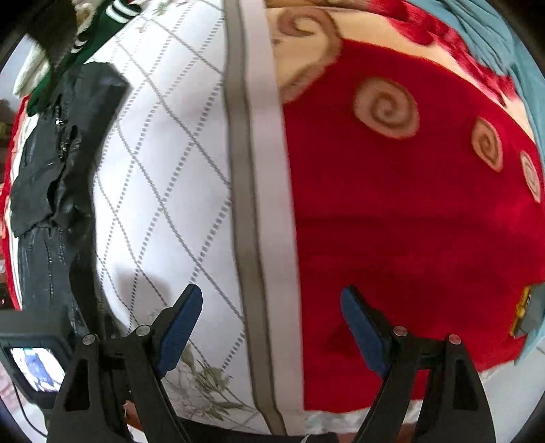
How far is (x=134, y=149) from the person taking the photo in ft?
0.612

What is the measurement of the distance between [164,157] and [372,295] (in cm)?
23.1

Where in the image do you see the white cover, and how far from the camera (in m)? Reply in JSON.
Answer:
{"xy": [164, 177], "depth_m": 0.184}

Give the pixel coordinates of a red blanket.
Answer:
(408, 222)

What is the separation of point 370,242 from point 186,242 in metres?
0.162

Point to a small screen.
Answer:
(34,368)

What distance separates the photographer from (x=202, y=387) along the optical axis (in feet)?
0.634

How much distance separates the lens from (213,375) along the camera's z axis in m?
0.191

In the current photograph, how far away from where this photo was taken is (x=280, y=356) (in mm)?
177

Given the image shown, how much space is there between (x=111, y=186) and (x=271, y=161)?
0.613ft

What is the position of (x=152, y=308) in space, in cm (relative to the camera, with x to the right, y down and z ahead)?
(-13.2, 9.1, 20.0)

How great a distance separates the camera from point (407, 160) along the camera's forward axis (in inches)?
5.89

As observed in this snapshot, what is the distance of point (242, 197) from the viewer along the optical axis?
0.574 ft

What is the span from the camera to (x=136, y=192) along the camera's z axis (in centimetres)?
18.9

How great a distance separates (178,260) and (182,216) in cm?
4.3

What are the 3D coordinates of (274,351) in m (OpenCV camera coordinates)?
(0.004, 0.118, 0.177)

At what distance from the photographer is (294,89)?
0.531 ft
